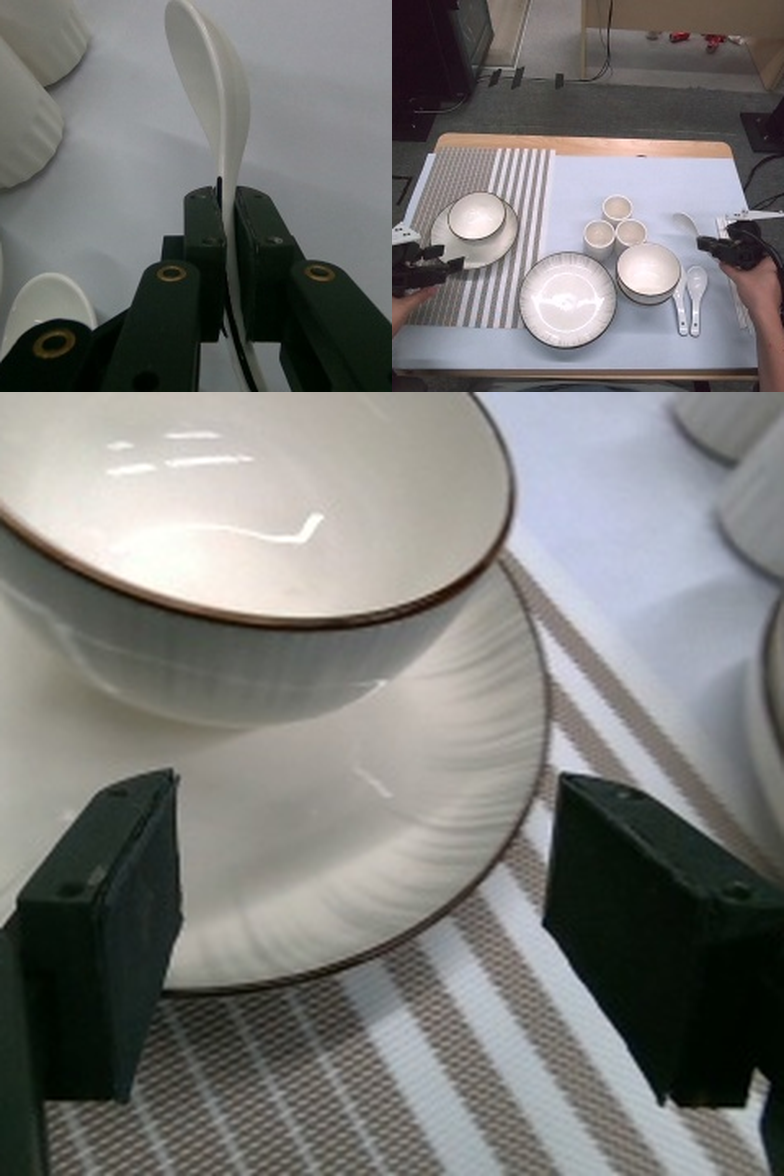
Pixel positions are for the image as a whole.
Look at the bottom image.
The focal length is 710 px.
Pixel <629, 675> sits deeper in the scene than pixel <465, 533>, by 0.09 m.
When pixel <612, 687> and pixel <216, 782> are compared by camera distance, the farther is pixel <612, 687>.
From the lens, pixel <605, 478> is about 0.30 m away.
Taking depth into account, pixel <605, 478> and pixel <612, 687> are 0.11 m apart.
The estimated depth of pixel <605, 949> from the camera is 0.09 m.
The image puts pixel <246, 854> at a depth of 0.16 m.
